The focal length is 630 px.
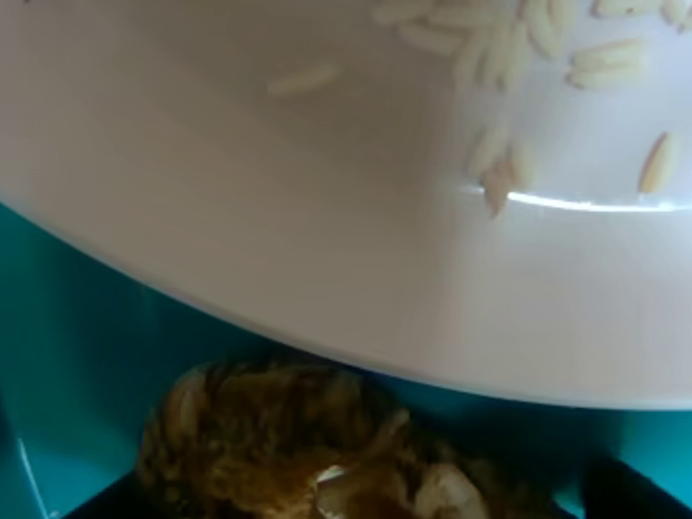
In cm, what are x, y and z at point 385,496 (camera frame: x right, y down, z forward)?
(0.5, 2.9, 7.5)

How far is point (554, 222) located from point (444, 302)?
1.6 cm

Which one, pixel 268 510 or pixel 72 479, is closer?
pixel 268 510

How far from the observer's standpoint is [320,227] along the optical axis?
6.7 centimetres

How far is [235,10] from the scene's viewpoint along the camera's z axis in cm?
6.4

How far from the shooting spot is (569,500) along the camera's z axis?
9.4 cm

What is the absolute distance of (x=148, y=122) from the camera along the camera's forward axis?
0.06 meters

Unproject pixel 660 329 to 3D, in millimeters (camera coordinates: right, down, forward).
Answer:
(33, 7, 64)

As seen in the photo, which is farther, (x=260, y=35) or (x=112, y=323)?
(x=112, y=323)

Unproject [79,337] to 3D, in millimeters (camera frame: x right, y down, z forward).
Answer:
(-36, 11, 89)

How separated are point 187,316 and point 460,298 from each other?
39 millimetres

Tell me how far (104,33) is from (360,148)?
0.091 feet

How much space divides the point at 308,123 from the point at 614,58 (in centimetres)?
3.3

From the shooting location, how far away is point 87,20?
63mm

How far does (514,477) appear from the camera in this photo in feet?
0.28

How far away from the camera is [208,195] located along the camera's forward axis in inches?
2.52

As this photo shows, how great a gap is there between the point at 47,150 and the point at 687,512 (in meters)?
0.08

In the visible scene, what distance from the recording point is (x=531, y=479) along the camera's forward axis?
9.2cm

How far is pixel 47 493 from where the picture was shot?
0.337 feet

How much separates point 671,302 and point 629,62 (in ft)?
0.09
